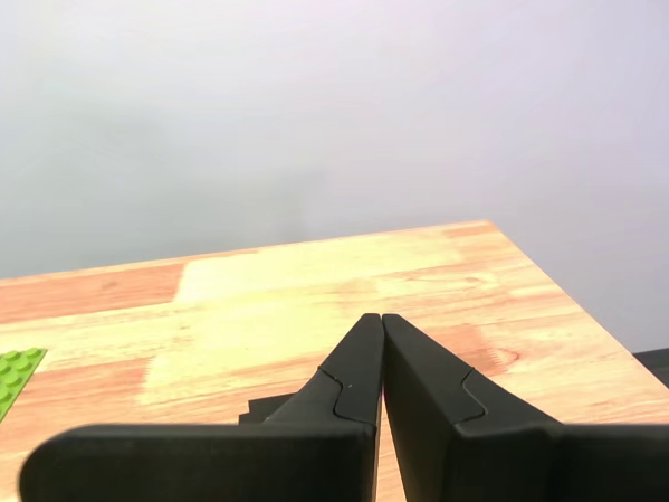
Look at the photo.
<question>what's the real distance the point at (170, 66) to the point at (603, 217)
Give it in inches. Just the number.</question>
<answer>44.5</answer>
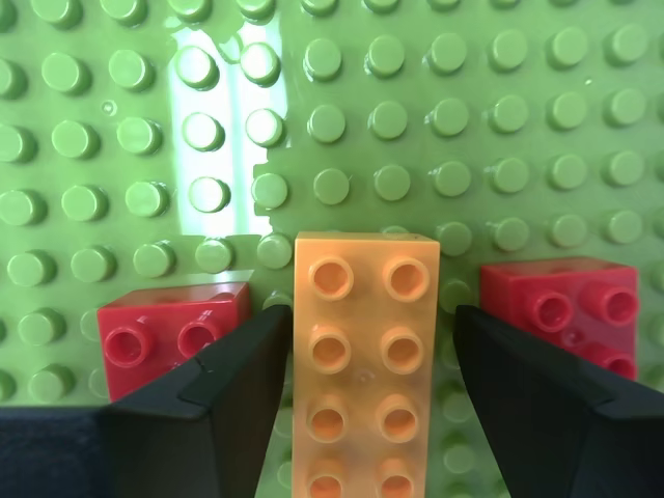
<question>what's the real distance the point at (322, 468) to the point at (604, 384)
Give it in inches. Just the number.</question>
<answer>2.5</answer>
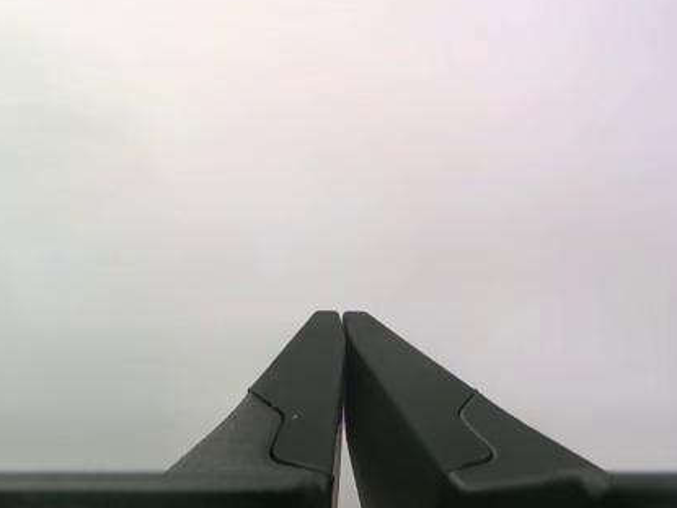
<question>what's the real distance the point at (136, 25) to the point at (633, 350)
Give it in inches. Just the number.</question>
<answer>33.9</answer>
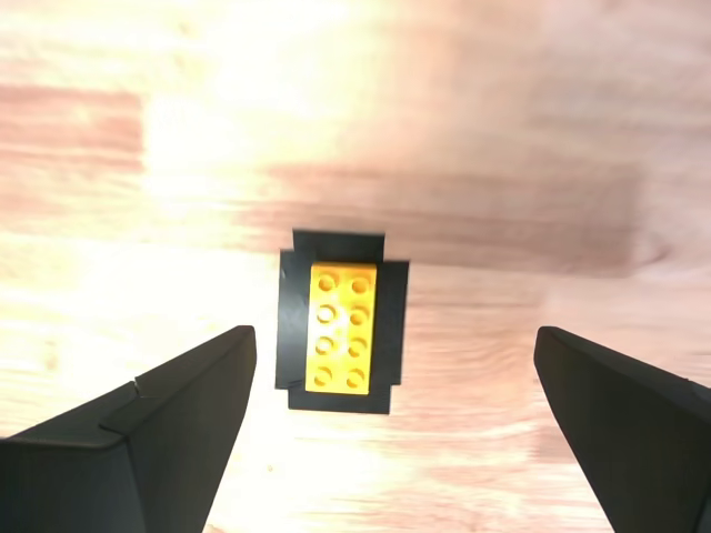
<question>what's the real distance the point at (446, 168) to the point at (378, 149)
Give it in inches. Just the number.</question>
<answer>1.5</answer>
